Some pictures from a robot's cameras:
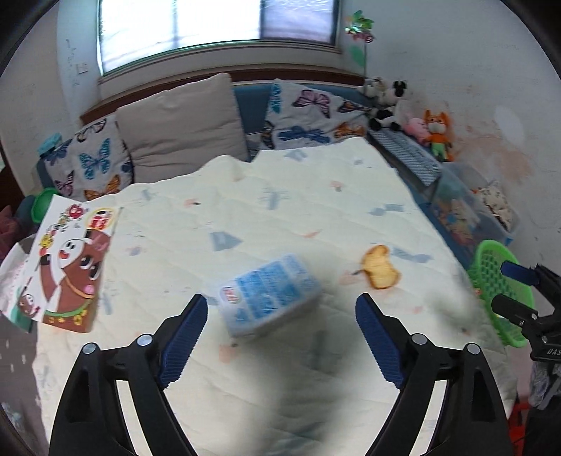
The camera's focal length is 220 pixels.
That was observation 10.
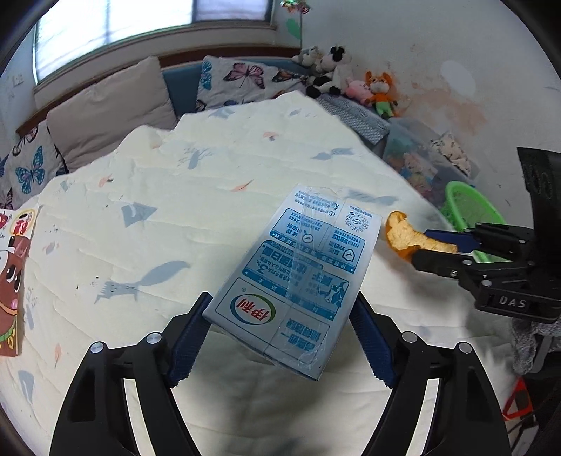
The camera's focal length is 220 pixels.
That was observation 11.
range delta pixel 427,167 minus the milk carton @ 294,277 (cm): 55.8
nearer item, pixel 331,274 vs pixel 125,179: pixel 331,274
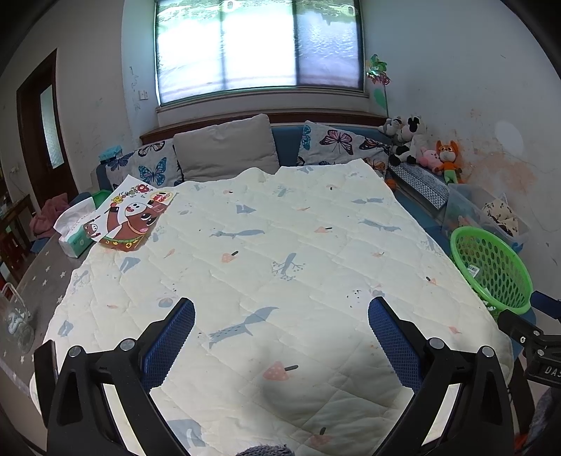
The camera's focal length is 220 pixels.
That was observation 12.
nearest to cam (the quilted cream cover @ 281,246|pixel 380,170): quilted cream cover @ 281,246
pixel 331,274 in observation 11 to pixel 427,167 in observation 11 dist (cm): 83.8
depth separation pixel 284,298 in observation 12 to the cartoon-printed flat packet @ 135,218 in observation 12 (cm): 16.7
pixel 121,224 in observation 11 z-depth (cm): 19.6
